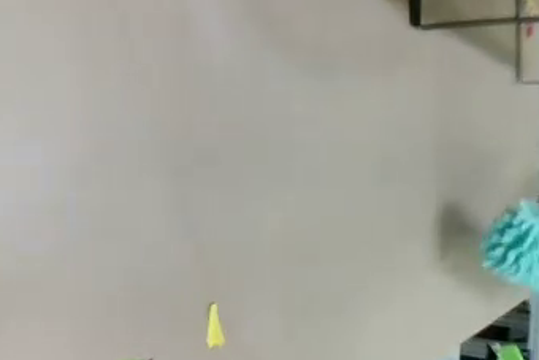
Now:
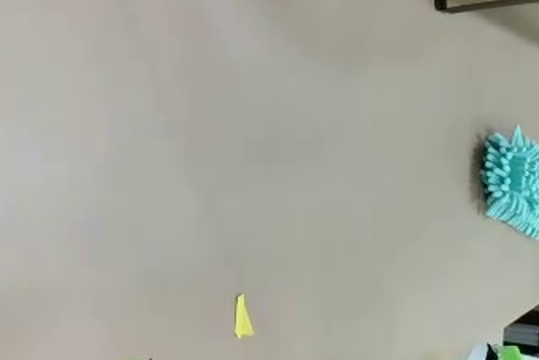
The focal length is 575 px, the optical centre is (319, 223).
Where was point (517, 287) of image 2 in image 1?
[477, 302]
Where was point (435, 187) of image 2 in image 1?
[402, 201]
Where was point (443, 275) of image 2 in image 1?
[407, 288]
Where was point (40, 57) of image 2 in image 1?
[25, 53]
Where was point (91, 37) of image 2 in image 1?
[77, 35]
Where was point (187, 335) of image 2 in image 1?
[160, 343]
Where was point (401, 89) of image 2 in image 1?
[375, 103]
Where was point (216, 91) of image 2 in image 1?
[197, 96]
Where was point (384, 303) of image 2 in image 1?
[351, 315]
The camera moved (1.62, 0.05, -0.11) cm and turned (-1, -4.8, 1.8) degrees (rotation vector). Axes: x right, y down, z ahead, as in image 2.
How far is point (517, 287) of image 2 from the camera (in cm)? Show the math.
Same point in image 1: (477, 302)
Lens distortion: too large to triangulate
Depth ≈ 80.1 cm
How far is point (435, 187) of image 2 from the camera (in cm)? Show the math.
Same point in image 1: (402, 201)
Lens distortion: small
With the camera's turn undone = (402, 201) rotated by (1, 4.8, -1.8) degrees = (451, 187)
Shift in x = 451 − 435 = 16 px
Pixels from centre = 451 − 319 = 132 px
Depth = (focal length × move right − pixels from centre × move ahead) / shift = (575 × 1.62 − 132 × (-0.11)) / 16 = (931.5 − (-14.52)) / 16 = 946.02 / 16 = 59.1 cm
